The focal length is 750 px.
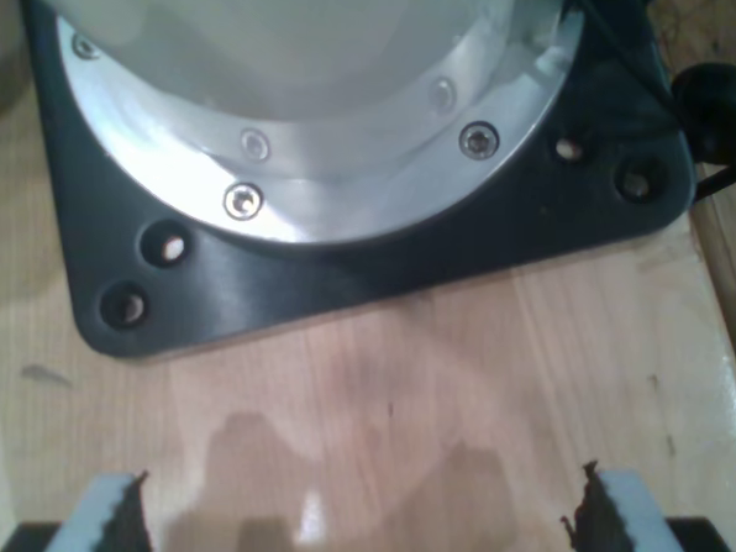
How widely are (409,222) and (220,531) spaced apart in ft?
0.270

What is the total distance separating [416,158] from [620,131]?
0.048 metres

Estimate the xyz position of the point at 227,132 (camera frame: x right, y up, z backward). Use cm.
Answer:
(-3.0, 3.0, -16.1)

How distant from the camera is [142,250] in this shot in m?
0.180

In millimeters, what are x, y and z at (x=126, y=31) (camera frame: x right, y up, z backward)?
(-36, 37, -116)

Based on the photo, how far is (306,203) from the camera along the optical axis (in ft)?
0.545

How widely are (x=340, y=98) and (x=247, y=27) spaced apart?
1.21 inches

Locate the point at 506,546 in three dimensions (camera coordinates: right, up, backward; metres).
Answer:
(0.031, -0.059, -0.165)

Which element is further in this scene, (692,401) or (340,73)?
(692,401)

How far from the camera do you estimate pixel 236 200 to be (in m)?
0.168

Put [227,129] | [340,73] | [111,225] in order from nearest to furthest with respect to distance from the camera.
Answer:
[340,73] → [227,129] → [111,225]

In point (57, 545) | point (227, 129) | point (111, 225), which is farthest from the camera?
point (111, 225)

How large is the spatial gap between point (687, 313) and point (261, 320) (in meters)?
0.096

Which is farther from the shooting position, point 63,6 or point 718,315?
point 718,315

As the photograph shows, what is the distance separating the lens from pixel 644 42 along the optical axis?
17.5 cm

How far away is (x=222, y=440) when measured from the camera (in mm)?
175

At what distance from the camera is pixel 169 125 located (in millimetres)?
169

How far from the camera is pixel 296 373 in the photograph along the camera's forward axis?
17.6cm

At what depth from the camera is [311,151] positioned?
162 mm

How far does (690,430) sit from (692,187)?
0.054 m

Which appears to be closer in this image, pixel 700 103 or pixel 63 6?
pixel 63 6

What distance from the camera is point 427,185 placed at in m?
0.164
